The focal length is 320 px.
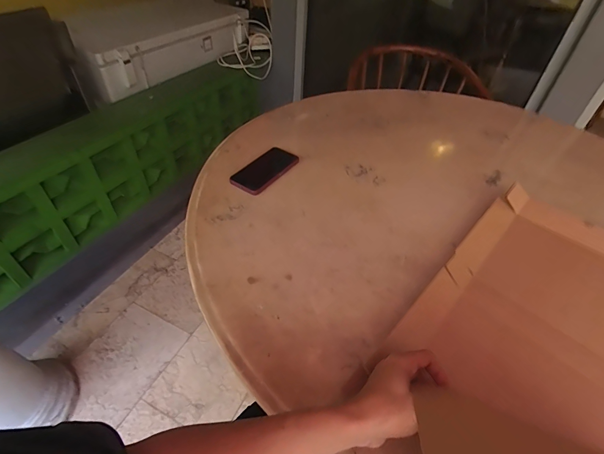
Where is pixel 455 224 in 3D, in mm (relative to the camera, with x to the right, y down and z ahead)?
(307, -5, 650)

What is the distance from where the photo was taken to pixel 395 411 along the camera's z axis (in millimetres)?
317

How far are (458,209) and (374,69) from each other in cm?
104.8

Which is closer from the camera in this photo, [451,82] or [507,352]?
[507,352]

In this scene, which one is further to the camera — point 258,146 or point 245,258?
point 258,146

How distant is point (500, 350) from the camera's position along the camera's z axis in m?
0.470

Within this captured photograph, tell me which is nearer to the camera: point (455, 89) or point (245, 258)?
point (245, 258)

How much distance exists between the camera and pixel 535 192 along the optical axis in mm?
737

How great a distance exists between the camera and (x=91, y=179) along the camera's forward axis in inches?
55.21

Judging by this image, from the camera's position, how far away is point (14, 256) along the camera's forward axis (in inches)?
50.11

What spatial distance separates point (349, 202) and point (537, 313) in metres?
0.374

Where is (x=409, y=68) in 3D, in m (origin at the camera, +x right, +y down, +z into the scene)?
(0.698, -1.028, 2.112)

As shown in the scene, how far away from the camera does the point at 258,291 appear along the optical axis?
0.519 meters

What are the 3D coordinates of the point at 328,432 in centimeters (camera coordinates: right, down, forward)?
(2.5, 20.0, 31.6)

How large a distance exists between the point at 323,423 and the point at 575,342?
1.372 ft

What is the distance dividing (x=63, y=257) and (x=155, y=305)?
0.507m

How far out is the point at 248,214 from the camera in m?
0.641

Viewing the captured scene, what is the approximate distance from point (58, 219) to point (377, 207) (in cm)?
136.4

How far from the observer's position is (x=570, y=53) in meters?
1.472

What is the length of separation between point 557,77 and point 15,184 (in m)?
2.299

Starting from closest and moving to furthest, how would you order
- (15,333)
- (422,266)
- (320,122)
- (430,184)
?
(422,266) → (430,184) → (320,122) → (15,333)

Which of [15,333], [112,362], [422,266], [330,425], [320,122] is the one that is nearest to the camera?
[330,425]

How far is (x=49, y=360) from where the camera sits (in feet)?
3.880
